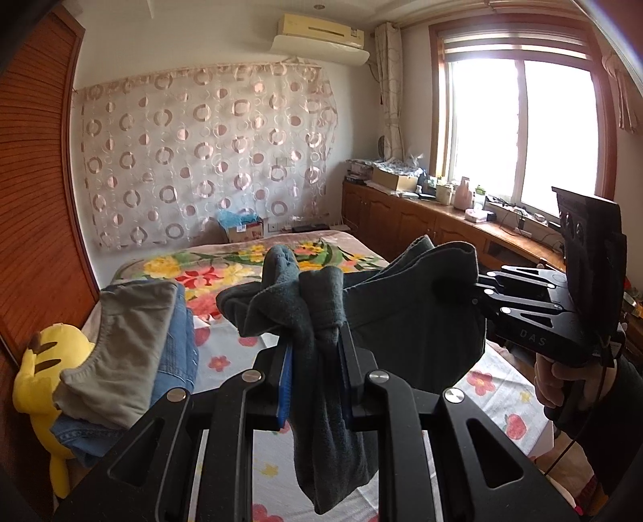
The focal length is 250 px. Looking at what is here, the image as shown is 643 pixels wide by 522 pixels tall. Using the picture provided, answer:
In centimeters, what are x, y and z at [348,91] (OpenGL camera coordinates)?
(30.6, 163.5, -183.4)

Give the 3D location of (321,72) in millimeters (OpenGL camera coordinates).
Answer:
(56, 1723, -1669)

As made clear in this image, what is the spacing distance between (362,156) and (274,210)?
39.11 inches

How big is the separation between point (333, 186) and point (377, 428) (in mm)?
2315

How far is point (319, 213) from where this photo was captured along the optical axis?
7.476 feet

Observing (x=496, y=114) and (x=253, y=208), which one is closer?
(x=496, y=114)

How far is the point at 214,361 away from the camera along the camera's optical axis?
1.151 ft

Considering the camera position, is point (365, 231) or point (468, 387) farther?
point (365, 231)

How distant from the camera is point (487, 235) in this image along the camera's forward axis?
112.4 centimetres

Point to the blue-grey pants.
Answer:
(410, 321)

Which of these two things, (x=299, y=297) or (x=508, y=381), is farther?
(x=508, y=381)

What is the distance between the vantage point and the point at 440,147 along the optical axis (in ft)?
5.31

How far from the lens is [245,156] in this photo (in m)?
1.80

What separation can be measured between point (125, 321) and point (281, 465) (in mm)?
270

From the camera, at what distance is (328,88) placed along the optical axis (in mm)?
1764

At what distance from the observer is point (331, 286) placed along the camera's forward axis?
0.374 feet

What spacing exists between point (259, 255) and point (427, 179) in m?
1.43

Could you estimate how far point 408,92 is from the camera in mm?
1647
